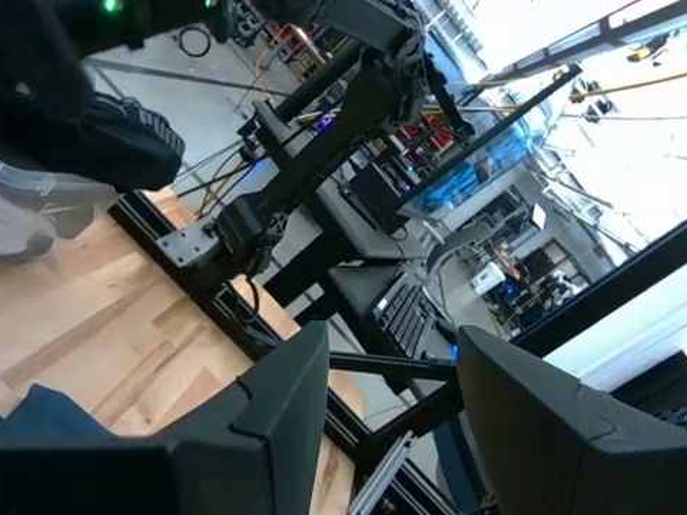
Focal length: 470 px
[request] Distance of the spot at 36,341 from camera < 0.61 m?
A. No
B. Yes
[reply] B
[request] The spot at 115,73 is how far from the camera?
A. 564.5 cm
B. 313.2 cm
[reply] B
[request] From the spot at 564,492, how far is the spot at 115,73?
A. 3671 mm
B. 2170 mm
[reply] A
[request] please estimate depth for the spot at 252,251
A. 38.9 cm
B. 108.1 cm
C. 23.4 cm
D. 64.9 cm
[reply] D
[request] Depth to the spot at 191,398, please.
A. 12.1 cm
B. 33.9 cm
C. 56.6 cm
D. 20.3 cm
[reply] C
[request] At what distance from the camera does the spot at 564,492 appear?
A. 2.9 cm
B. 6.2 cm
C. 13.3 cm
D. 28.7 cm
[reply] B
